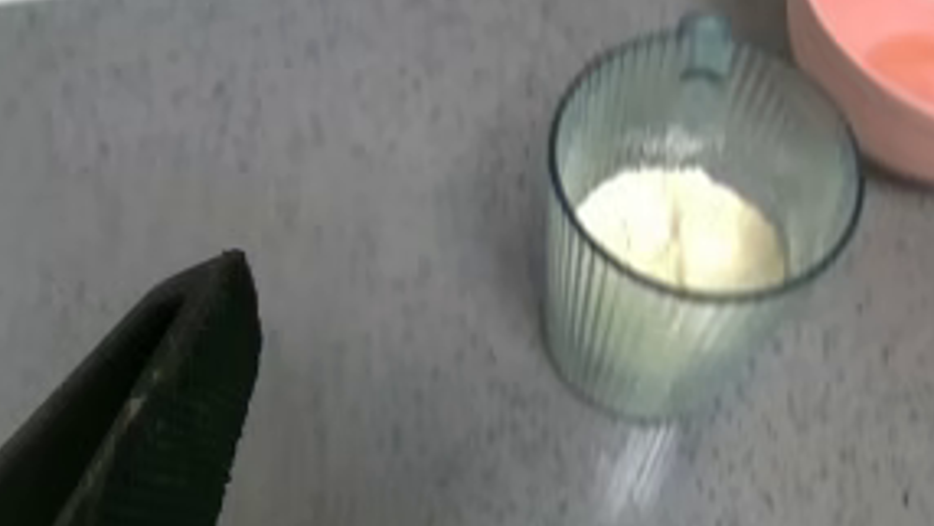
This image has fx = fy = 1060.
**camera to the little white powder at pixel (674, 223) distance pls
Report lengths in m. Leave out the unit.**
0.320

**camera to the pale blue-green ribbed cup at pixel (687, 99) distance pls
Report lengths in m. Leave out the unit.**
0.302

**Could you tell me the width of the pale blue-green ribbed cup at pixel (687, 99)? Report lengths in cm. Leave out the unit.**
8.1

